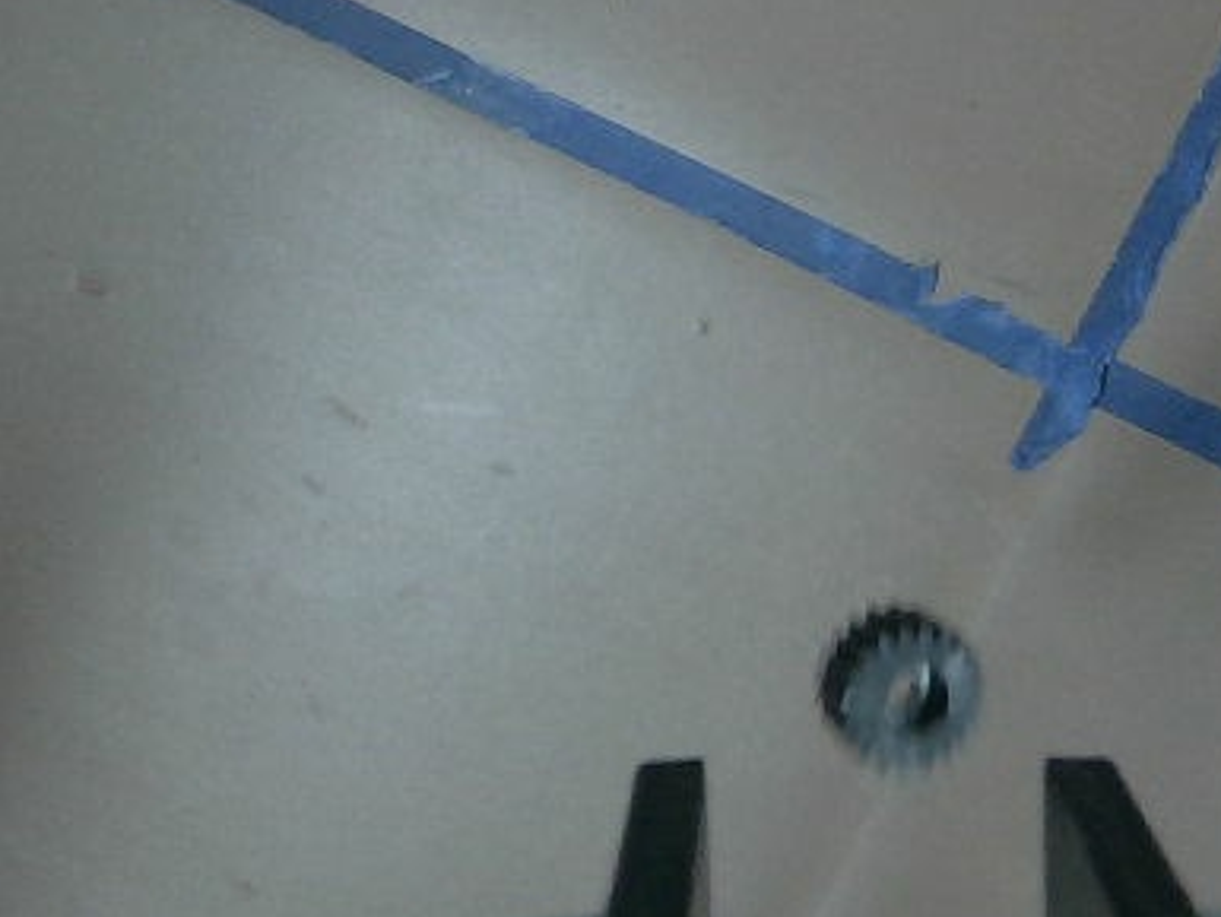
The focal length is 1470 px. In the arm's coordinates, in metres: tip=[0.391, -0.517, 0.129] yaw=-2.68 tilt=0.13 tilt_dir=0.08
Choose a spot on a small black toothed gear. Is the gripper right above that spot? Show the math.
Small black toothed gear: pixel (902, 683)
Spot straight below the gripper: (909, 562)
Offset right in the picture: about -0.001 m
Offset up in the picture: about -0.025 m
Picture right, in the arm's axes = (cos(yaw), sin(yaw)) = (cos(-2.68), sin(-2.68)) = (-0.895, -0.445)
Picture up, in the arm's axes = (-sin(yaw), cos(yaw)) = (0.445, -0.895)
Move = offset right * picture right + offset up * picture up = -0.001 * (-0.895, -0.445) + (-0.025) * (0.445, -0.895) = (-0.010, 0.023) m
Goal = tip + move = (0.391, -0.517) + (-0.010, 0.023) = (0.381, -0.494) m
Distance to move = sqrt((-0.010)^2 + 0.023^2) = 0.025 m
Lined up (within 0.02 m)? 0.025 >= 0.02, so no
